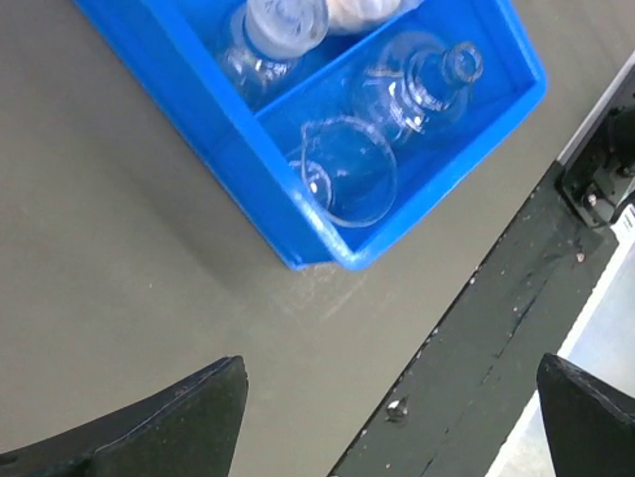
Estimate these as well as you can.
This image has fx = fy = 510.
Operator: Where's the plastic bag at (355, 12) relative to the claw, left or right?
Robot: For the plastic bag at (355, 12), it's left.
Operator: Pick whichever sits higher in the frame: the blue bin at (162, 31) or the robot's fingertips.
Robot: The blue bin at (162, 31) is higher in the frame.
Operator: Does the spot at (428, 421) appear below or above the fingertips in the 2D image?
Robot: In the 2D image, the spot at (428, 421) is below the fingertips.
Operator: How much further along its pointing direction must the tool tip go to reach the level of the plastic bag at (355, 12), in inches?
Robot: 9.7 in.
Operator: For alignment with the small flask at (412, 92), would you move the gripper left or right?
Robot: Should be right.
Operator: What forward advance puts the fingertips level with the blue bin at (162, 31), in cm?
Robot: 14.1 cm or so.
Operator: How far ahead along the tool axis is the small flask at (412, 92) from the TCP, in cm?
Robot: Around 21.2 cm forward.
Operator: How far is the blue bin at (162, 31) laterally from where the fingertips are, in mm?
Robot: Roughly 97 mm left for the blue bin at (162, 31).
